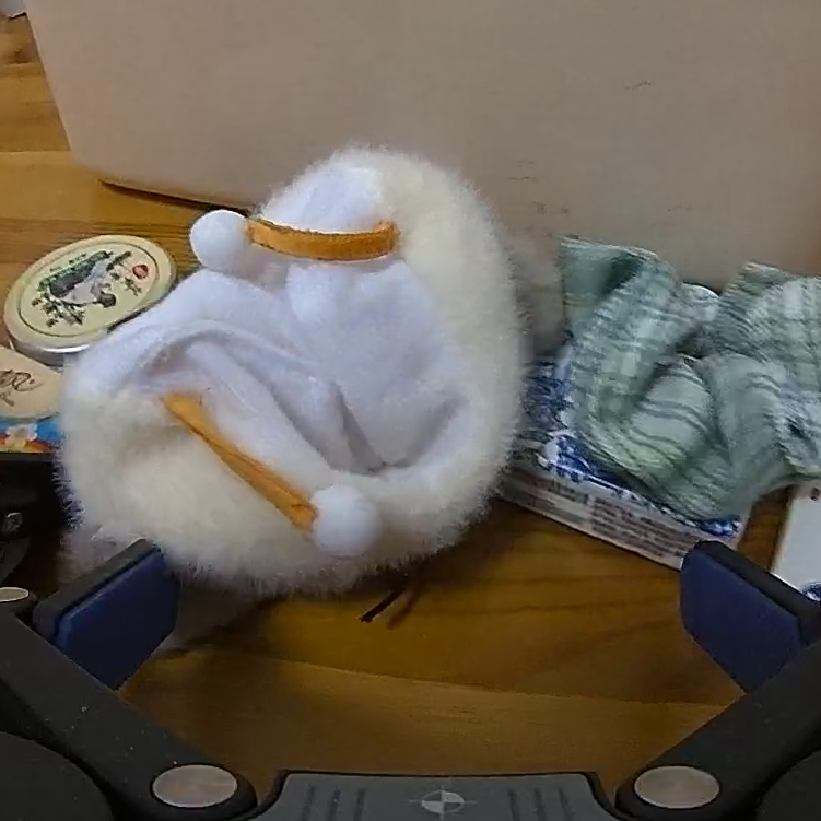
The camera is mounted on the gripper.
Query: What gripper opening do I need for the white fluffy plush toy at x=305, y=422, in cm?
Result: 9
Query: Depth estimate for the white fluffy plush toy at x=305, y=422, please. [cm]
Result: 15
